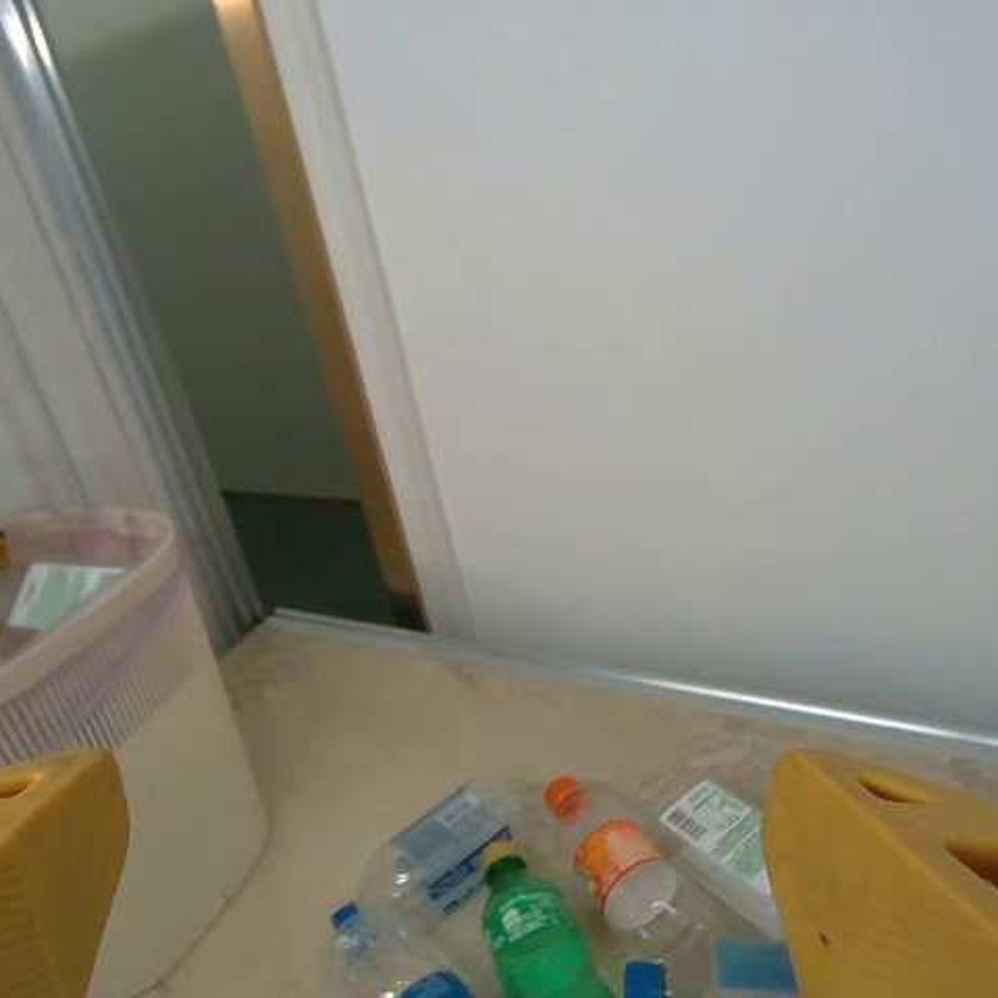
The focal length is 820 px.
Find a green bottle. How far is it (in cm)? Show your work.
Position in the image: (537, 944)
Endpoints: (491, 951), (571, 911)
Apparent size = √((571 − 491)² + (951 − 911)²) = 89 px
Real size ≈ 5.8 cm
Depth = focal length × real size / apparent size = 820 × 5.8 / 89 = 53.4 cm
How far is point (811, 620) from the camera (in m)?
0.752
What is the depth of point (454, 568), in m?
0.985
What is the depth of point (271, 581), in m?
2.876
